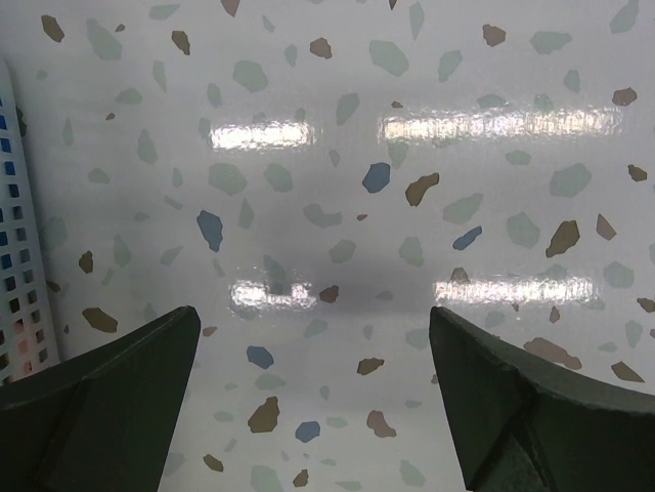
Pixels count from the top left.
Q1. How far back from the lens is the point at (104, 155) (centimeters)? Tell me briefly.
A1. I'd estimate 20.3 centimeters.

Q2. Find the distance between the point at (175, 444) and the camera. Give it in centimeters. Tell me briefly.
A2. 23.3 centimeters or so.

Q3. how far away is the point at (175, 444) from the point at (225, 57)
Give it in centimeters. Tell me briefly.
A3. Looks like 21.5 centimeters.

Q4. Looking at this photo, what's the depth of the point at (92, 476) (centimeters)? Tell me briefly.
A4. About 8.2 centimeters from the camera.

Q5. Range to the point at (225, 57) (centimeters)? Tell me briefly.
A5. 19.0 centimeters.

